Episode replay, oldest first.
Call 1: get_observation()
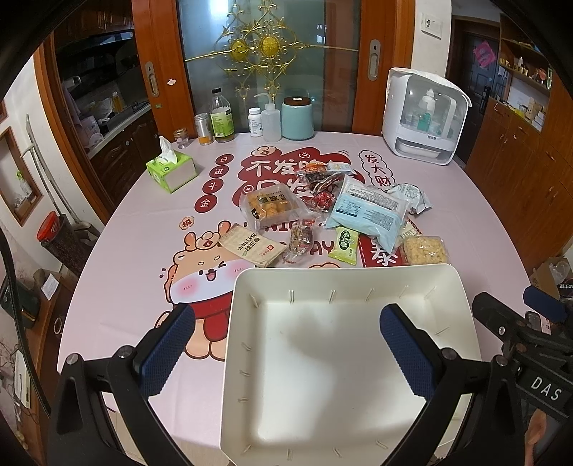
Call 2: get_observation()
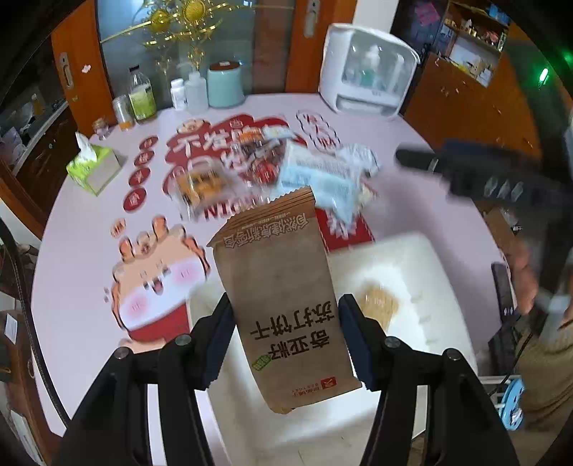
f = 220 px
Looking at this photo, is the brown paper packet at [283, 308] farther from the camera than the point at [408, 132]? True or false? false
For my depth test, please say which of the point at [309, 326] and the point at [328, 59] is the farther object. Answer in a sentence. I think the point at [328, 59].
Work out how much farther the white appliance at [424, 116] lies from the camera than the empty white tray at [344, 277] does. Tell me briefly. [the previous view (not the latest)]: Around 21.4 cm deeper.
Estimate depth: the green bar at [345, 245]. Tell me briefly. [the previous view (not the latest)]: Depth: 37.1 cm.
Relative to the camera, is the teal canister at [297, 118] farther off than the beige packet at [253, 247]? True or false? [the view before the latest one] true
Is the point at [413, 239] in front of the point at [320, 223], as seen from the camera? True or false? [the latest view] true
